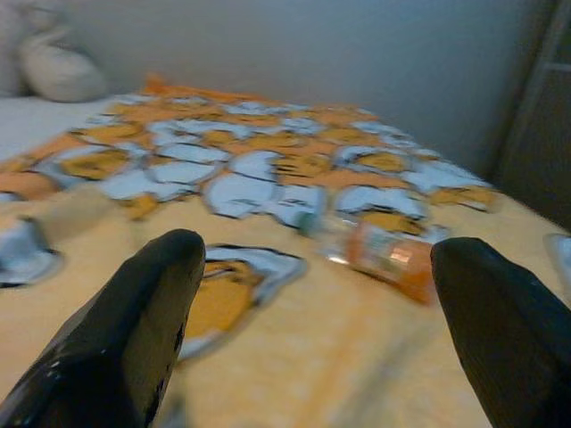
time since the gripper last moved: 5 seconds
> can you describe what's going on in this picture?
two dark gripper fingers reach in from the bottom corners over a surface covered in a cartoon-patterned cloth. a small bottle lies on its side on the cloth, and a plain pale wall is behind it. the whole view is rather blurry.
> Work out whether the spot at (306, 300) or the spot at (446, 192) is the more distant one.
The spot at (446, 192)
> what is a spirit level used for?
it's used to check whether a surface is perfectly horizontal or vertical.
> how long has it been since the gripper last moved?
it's been 5 seconds since the gripper last moved.
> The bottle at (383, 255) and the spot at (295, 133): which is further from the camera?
The spot at (295, 133)
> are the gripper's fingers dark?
yes, both of them are dark.
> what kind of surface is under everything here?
a patterned cloth, mostly orange and white
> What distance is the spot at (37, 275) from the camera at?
0.30 m
